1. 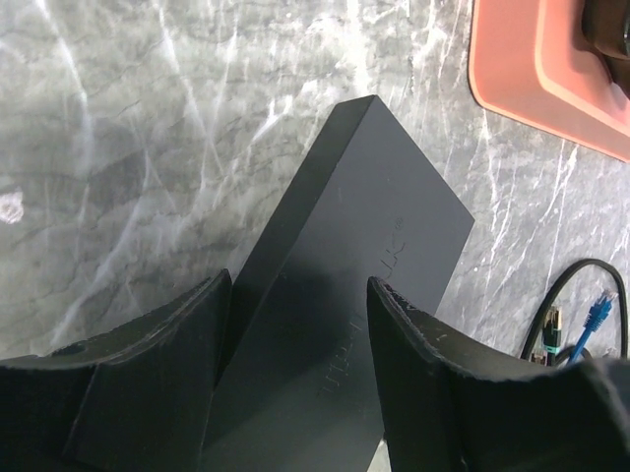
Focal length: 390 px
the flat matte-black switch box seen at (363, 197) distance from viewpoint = 158 mm
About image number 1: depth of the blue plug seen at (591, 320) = 372 mm
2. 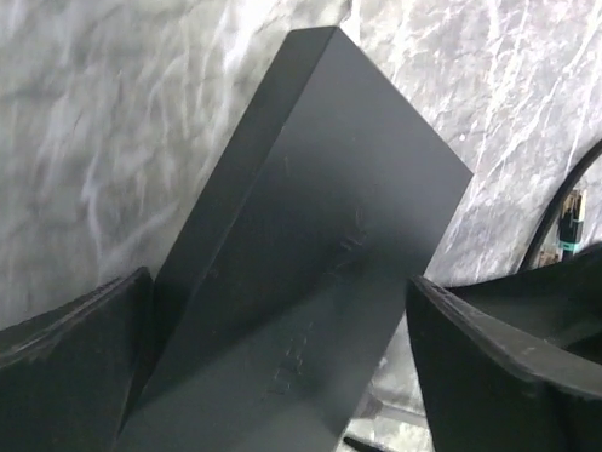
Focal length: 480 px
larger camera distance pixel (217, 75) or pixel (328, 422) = pixel (328, 422)
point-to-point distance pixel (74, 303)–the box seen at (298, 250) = 70 mm
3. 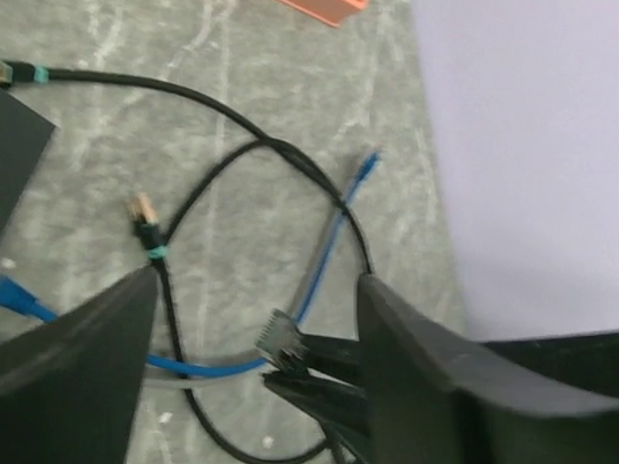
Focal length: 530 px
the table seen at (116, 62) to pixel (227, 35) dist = 116 mm
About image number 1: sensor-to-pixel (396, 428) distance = 97 mm
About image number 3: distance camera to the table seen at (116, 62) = 333 mm
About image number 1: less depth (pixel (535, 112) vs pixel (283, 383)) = pixel (283, 383)
